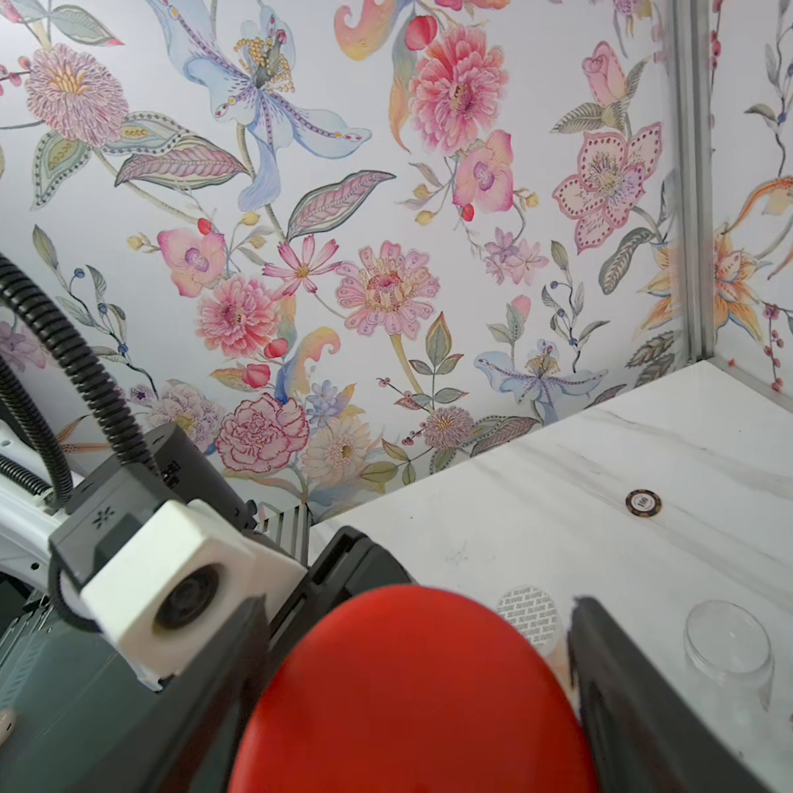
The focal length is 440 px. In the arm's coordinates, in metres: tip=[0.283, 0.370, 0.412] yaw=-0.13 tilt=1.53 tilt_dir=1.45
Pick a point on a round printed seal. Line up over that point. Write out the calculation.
Round printed seal: pixel (529, 610)
Where the gripper would land: (421, 632)
Offset right in the picture ≈ 0.010 m
Offset up in the picture ≈ 0.188 m
Picture right, in the arm's axes = (cos(yaw), sin(yaw)) = (cos(-0.13), sin(-0.13)) = (0.992, -0.130)
Picture up, in the arm's axes = (-sin(yaw), cos(yaw)) = (0.130, 0.992)
Move = offset right × picture right + offset up × picture up = 0.010 × (0.992, -0.130) + 0.188 × (0.130, 0.992) = (0.034, 0.185) m
New position = tip + move = (0.283, 0.370) + (0.034, 0.185) = (0.317, 0.555) m
Length of the move = √(0.034² + 0.185²) = 0.188 m
Already lined up (within 0.02 m)? 0.188 ≥ 0.02, so no
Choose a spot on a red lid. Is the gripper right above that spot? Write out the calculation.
Red lid: pixel (417, 701)
Where the gripper would land: (421, 632)
Offset right in the picture ≈ 0.001 m
Offset up in the picture ≈ -0.014 m
Picture right, in the arm's axes = (cos(yaw), sin(yaw)) = (cos(-0.13), sin(-0.13)) = (0.992, -0.130)
Picture up, in the arm's axes = (-sin(yaw), cos(yaw)) = (0.130, 0.992)
Move = offset right × picture right + offset up × picture up = 0.001 × (0.992, -0.130) + (-0.014) × (0.130, 0.992) = (-0.001, -0.014) m
New position = tip + move = (0.283, 0.370) + (-0.001, -0.014) = (0.282, 0.356) m
Length of the move = √((-0.001)² + (-0.014)²) = 0.014 m
Lined up (within 0.02 m)? 0.014 < 0.02, so yes
